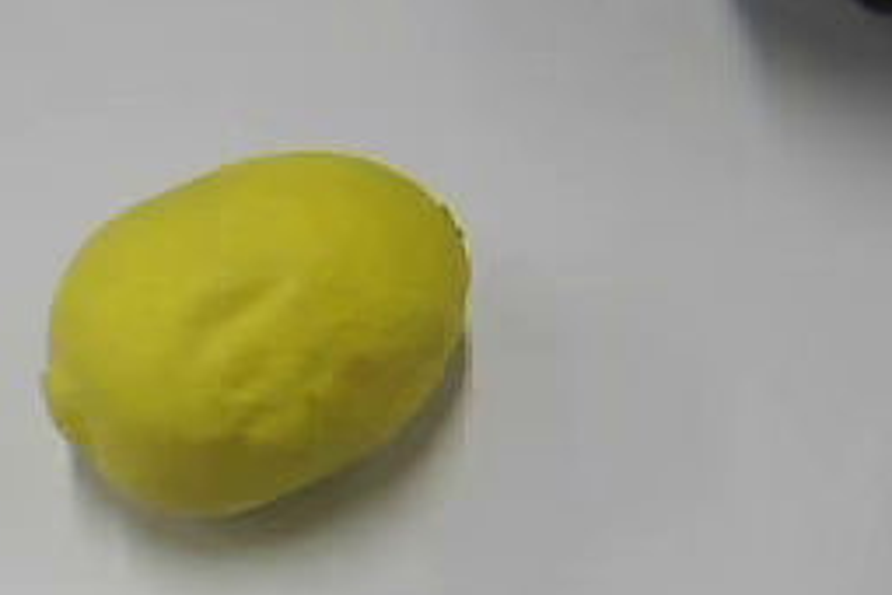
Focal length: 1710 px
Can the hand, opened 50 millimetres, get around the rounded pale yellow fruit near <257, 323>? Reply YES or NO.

NO

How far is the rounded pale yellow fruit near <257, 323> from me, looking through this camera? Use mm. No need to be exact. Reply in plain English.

Somewhere near 304 millimetres.

